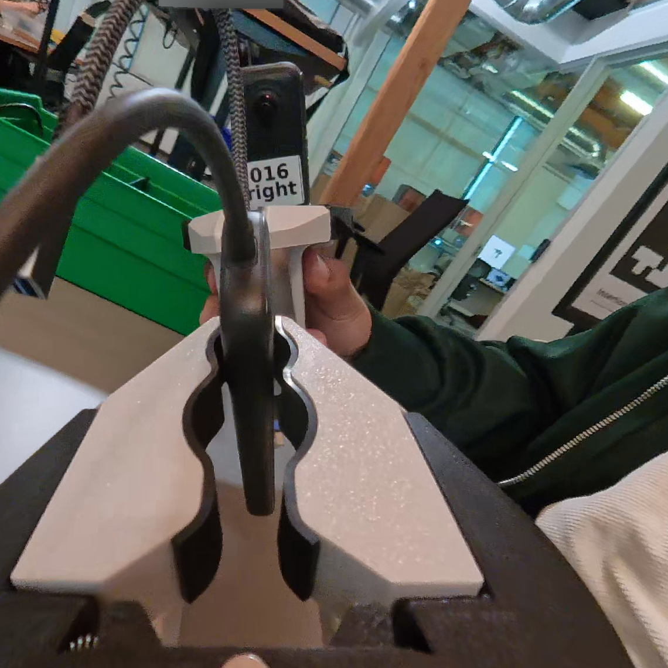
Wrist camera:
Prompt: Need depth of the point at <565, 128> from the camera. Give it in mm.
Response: 3954 millimeters

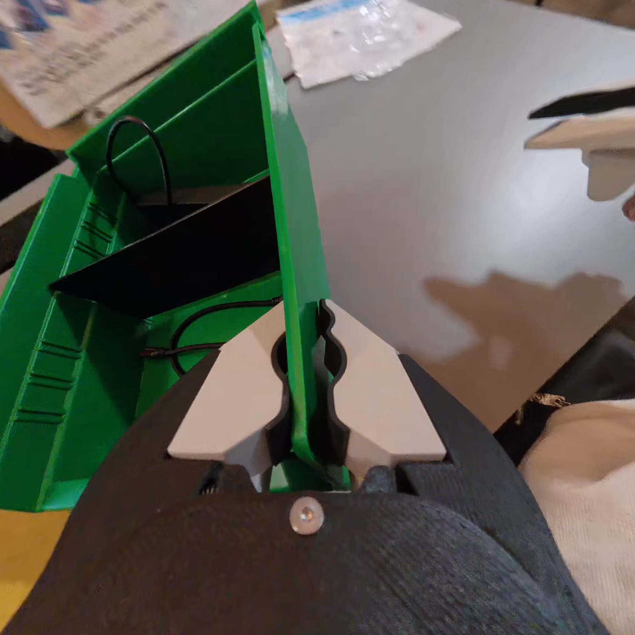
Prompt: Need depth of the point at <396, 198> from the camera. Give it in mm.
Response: 368 millimeters

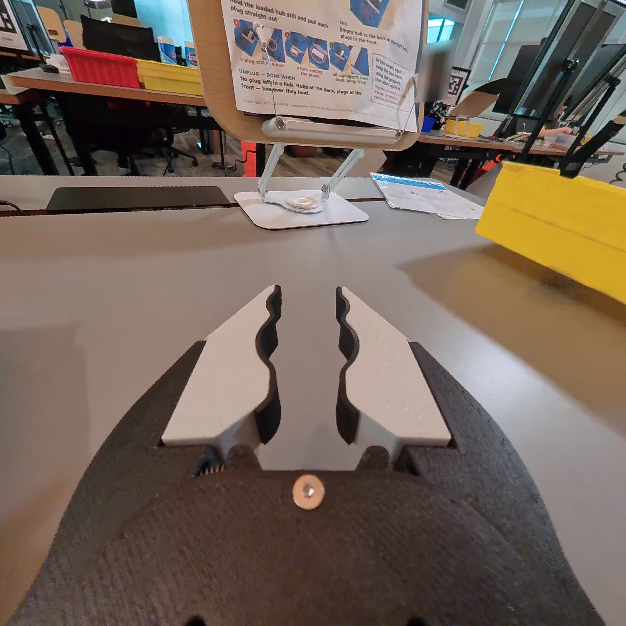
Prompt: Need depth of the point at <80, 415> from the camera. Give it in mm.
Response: 171 millimeters

